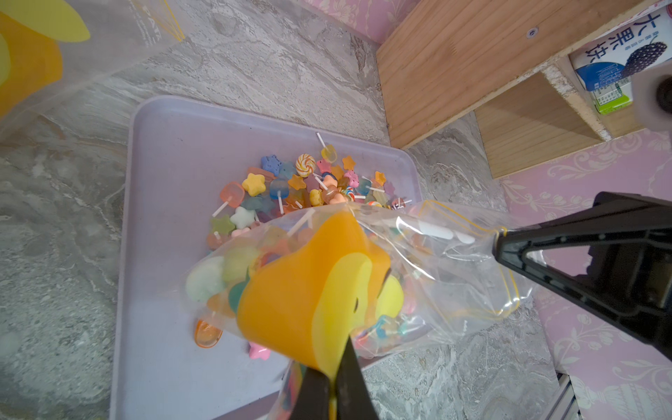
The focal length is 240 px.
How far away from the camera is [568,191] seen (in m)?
0.59

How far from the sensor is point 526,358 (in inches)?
19.27

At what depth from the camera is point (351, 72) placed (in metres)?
0.40

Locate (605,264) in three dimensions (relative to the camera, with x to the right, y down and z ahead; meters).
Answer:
(0.164, 0.033, 0.141)

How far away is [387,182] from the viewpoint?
14.59 inches

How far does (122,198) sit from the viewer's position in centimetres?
19.0

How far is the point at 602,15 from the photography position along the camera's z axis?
0.683 feet

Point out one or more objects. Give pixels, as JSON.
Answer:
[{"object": "ziploc bag", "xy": [312, 291]}]

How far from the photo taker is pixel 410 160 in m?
0.41

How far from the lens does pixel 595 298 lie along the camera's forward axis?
13.2 centimetres

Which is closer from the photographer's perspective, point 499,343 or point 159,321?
point 159,321

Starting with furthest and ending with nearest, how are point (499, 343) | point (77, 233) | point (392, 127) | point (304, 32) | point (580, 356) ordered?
point (580, 356), point (499, 343), point (392, 127), point (304, 32), point (77, 233)

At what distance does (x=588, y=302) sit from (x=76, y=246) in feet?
1.09

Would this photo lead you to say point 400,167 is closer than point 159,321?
No

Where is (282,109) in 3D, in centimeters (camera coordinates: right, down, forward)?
(-6.5, -11.6, 30.1)

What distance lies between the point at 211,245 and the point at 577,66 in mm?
519

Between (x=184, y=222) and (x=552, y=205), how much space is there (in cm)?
80.8

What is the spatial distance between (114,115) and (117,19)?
0.225 feet
